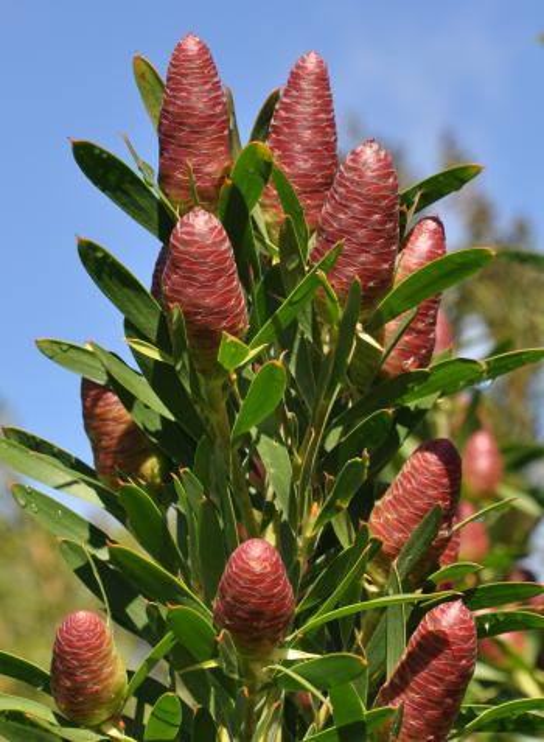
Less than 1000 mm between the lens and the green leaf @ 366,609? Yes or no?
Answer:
yes
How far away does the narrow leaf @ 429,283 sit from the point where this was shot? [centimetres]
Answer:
approx. 52.0 cm
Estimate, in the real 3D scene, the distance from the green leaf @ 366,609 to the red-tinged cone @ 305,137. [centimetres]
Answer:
approx. 12.9 cm
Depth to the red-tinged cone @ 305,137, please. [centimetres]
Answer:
approx. 53.2 cm
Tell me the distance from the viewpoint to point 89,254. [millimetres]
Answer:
approx. 530 mm
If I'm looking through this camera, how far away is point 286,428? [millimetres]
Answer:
approx. 549 mm
